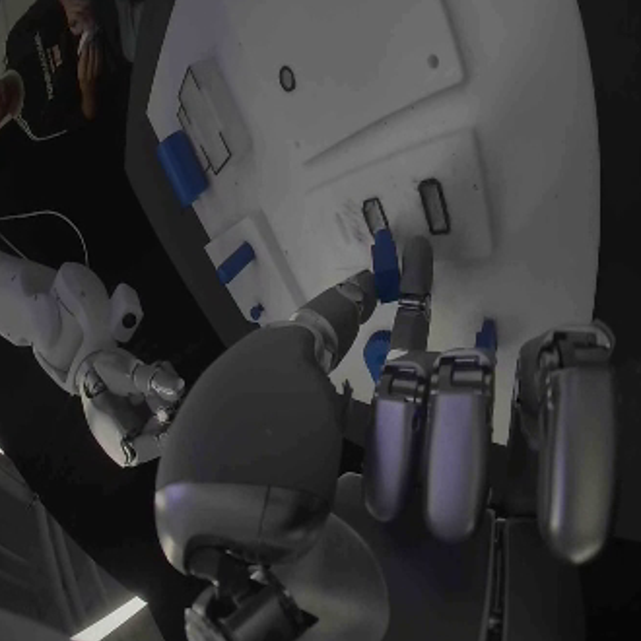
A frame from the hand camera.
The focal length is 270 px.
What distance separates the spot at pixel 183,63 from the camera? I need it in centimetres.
17.6 cm
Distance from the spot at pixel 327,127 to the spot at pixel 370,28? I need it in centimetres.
4.9 cm
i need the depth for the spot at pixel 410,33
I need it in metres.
0.076 m
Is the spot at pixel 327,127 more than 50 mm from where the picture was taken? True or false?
true
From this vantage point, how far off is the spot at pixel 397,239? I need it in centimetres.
14.0 cm
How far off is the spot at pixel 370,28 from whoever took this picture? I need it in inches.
3.3 in
